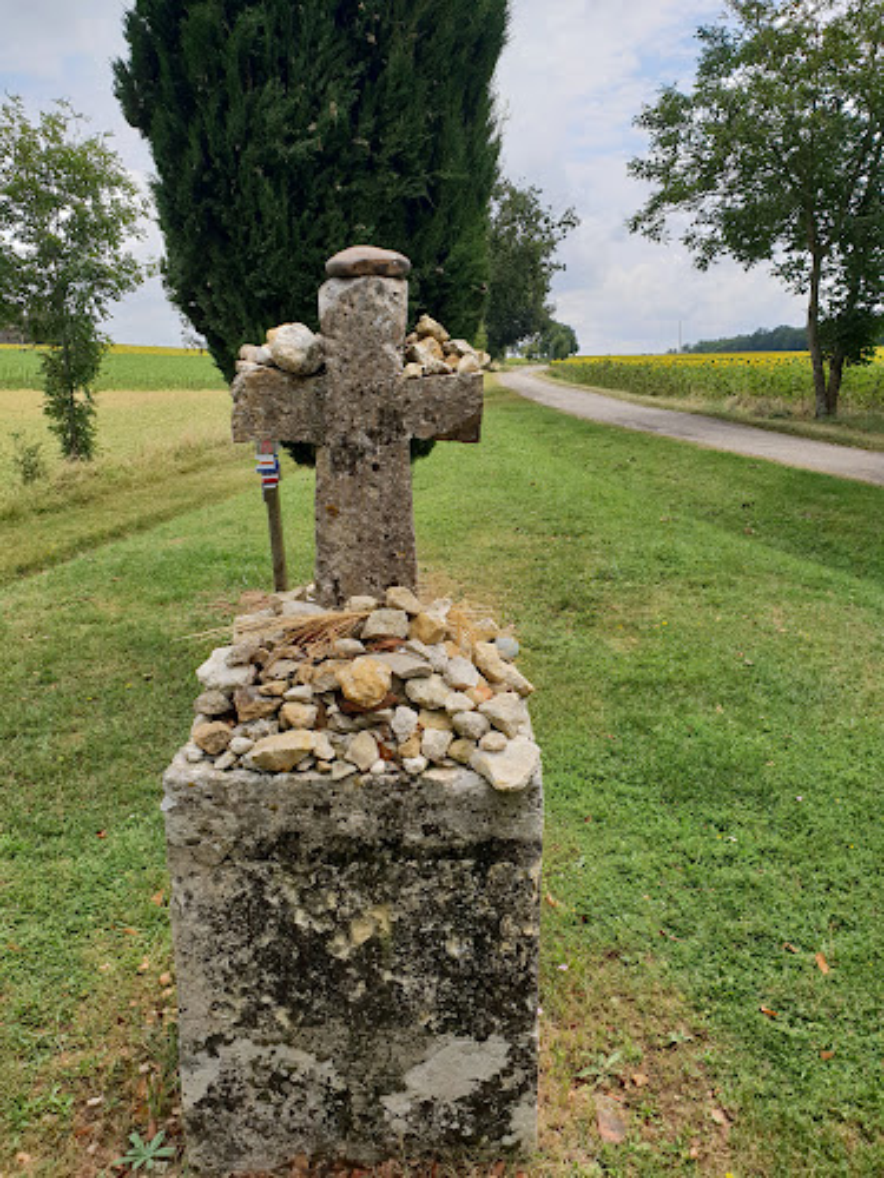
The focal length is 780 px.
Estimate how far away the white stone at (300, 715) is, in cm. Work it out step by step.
Edge pixels: (278, 715), (317, 715)
True size ≈ 13.3 cm
Apparent size = 317 - 278 = 39 px
Depth = focal length * true size / apparent size = 780 * 13.3 / 39 = 266.0 cm
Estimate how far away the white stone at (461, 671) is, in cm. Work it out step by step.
Edge pixels: (443, 674), (479, 674)
True size ≈ 13.1 cm
Apparent size = 479 - 443 = 36 px
Depth = focal length * true size / apparent size = 780 * 13.1 / 36 = 283.8 cm
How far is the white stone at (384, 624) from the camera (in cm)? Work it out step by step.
Edge pixels: (363, 627), (409, 625)
True size ≈ 17.4 cm
Apparent size = sqrt((409 - 363)^2 + (627 - 625)^2) = 46 px
Depth = focal length * true size / apparent size = 780 * 17.4 / 46 = 295.0 cm
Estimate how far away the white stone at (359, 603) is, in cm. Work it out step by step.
Edge pixels: (345, 603), (379, 605)
True size ≈ 13.3 cm
Apparent size = sqrt((379 - 345)^2 + (605 - 603)^2) = 34 px
Depth = focal length * true size / apparent size = 780 * 13.3 / 34 = 305.1 cm
